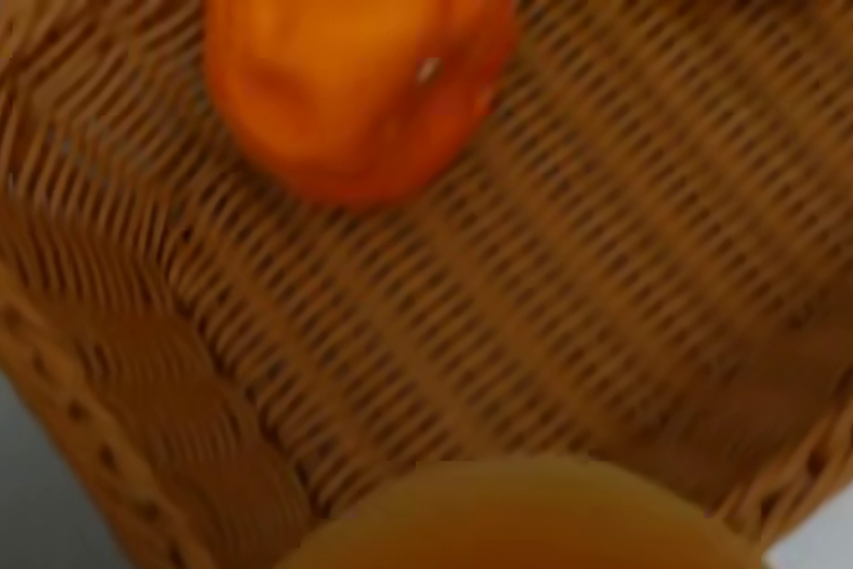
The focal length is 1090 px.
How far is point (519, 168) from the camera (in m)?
0.288
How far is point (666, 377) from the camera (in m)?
0.277
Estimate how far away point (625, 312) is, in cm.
28.0
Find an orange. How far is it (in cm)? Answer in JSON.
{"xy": [357, 80], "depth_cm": 23.7}
